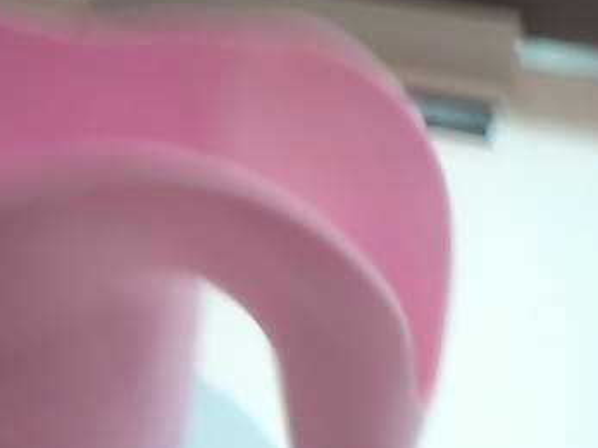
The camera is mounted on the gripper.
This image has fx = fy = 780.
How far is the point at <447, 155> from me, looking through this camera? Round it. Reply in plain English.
Around 52 cm.
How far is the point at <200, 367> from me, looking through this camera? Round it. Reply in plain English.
Around 36 cm.
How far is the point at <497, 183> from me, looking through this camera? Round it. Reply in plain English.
Around 49 cm.
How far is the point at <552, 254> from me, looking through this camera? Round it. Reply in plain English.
Around 43 cm.
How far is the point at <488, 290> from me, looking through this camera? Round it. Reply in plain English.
Around 40 cm.
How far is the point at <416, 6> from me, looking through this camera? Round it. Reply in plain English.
Around 61 cm.
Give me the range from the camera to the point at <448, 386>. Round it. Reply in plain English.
That's 35 cm.
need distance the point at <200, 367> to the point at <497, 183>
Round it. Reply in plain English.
I'd say 23 cm.
